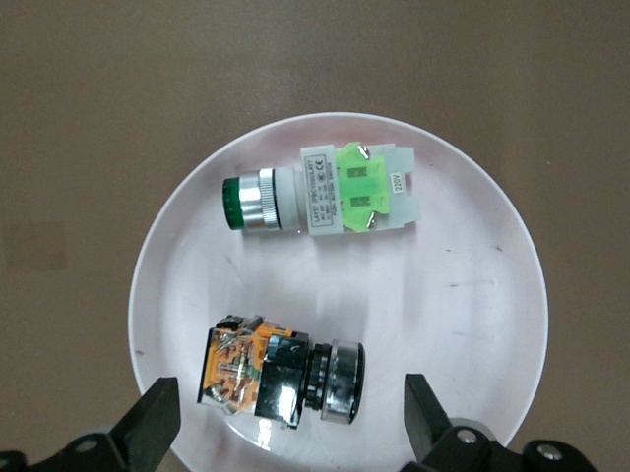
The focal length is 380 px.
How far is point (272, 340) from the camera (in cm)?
16.3
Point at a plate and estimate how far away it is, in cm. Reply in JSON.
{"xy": [440, 295], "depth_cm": 18.4}
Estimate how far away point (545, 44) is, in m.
0.183
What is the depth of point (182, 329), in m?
0.182
